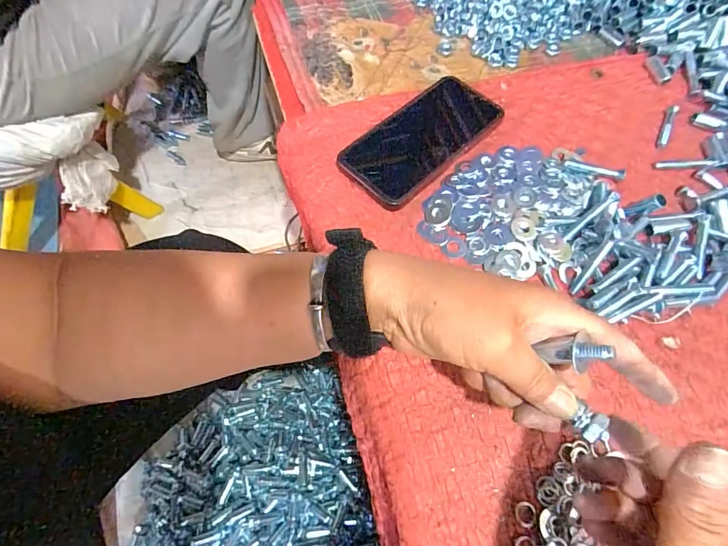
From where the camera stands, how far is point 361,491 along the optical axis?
0.606 metres

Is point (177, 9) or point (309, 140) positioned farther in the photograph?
point (177, 9)

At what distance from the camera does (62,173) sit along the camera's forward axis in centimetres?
65.8

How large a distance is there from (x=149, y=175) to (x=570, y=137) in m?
0.879

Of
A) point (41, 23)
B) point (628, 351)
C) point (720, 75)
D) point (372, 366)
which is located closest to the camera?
point (628, 351)

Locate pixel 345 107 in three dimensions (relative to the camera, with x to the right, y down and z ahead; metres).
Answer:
(-0.019, -0.171, 0.420)

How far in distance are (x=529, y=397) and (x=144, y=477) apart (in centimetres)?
68.6

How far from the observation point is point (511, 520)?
27.4 centimetres

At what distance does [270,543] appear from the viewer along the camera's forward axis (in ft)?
1.895

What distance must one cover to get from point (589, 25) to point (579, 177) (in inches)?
9.58

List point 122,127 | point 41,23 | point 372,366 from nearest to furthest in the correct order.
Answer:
point 372,366 < point 41,23 < point 122,127

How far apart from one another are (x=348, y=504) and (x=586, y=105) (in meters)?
0.588

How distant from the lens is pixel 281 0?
1.627 feet

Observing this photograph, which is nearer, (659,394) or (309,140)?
(659,394)

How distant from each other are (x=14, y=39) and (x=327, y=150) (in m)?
0.470

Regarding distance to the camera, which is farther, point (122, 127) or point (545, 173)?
point (122, 127)

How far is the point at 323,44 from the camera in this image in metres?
0.461

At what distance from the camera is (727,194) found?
1.217 ft

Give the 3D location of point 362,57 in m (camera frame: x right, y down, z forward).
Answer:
(-0.001, -0.241, 0.452)

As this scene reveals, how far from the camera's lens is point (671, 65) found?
1.469 feet

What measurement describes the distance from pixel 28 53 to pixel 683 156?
2.580ft

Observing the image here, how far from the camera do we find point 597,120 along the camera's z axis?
42.2 cm

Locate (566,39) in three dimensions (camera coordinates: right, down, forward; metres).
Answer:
(0.245, -0.282, 0.485)
